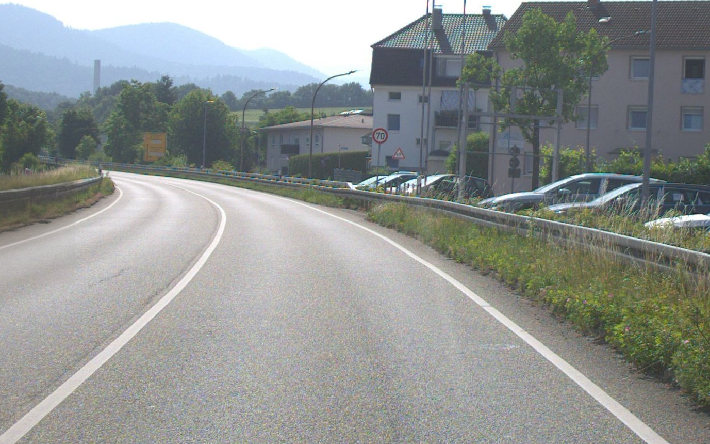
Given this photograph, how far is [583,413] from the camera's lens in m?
11.1

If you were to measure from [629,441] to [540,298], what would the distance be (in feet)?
33.9

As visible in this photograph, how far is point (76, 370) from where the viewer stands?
13.1 m

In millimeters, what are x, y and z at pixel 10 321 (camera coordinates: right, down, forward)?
(-3358, 957, 17239)

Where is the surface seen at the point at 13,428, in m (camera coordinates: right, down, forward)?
(-1.96, 1.18, 10.20)

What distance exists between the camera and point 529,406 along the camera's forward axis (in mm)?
11477

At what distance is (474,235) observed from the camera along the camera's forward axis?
1254 inches

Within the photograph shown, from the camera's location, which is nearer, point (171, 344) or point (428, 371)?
point (428, 371)

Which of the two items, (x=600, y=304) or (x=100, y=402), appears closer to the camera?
(x=100, y=402)

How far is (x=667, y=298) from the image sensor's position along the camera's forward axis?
14168 millimetres

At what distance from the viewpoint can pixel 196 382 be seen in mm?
12465

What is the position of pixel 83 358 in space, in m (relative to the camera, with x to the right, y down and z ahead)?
(-2.13, 1.06, 13.91)

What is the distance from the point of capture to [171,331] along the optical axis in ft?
52.9

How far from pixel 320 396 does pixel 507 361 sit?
269cm

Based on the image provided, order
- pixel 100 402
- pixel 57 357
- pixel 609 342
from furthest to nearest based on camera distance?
pixel 609 342, pixel 57 357, pixel 100 402

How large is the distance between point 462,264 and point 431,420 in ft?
54.5

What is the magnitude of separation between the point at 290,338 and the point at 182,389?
361cm

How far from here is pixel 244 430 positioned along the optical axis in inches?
406

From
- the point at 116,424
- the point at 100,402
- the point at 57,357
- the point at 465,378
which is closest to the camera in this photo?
the point at 116,424

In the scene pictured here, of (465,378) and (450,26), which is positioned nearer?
(465,378)

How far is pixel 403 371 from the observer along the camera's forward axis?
13264 mm

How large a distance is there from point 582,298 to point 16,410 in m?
7.76

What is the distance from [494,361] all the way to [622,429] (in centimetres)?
363
